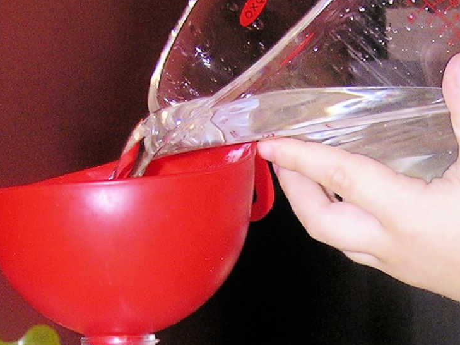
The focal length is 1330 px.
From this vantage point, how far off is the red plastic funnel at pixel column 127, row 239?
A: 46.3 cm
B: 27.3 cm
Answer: A
